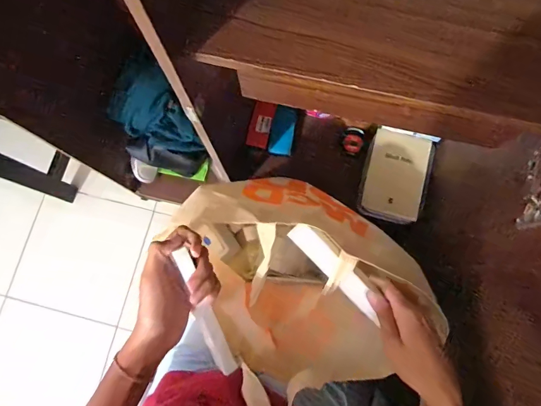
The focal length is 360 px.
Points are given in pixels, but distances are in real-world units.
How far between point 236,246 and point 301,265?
12.3 cm

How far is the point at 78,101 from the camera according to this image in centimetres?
92.2

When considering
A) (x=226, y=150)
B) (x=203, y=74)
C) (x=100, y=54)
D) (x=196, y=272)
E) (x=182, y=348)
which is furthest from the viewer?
(x=100, y=54)

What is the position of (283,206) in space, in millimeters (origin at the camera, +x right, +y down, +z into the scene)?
(17, 5, 487)

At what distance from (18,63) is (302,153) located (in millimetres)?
635

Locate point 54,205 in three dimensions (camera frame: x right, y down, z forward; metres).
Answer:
(-0.743, 0.010, 1.248)

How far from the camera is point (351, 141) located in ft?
2.49

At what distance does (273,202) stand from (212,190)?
84 millimetres

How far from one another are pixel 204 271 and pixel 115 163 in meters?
0.80

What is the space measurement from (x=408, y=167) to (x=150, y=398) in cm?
58.7

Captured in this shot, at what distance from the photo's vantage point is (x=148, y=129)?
3.002 feet

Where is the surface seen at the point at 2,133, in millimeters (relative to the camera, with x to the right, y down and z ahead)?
(-699, -181, 947)

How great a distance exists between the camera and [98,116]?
97.3 cm

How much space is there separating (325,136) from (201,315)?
0.49 meters

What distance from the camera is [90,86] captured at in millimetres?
922

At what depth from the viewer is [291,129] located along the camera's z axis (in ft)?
2.54

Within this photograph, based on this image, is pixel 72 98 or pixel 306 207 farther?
pixel 72 98

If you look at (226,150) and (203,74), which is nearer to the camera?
(203,74)

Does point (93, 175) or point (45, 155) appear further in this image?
point (93, 175)

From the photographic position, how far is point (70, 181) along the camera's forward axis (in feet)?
4.04

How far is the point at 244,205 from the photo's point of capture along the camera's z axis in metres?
0.47

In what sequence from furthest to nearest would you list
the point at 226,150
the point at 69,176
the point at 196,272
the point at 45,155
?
the point at 69,176 > the point at 45,155 > the point at 226,150 > the point at 196,272

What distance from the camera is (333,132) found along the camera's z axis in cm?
76.8
